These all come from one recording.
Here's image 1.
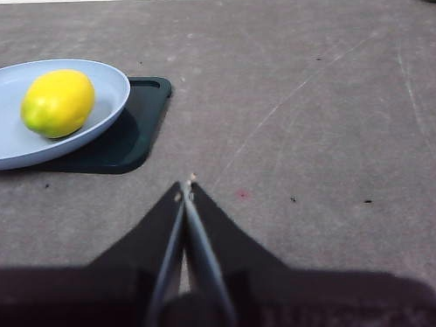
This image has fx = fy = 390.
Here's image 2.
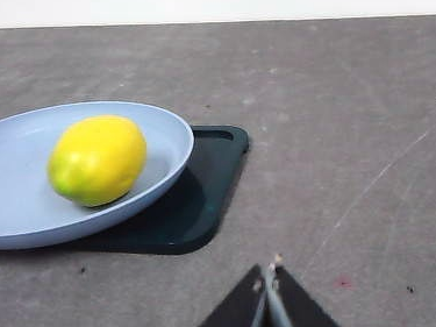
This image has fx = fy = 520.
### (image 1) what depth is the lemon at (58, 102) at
339mm

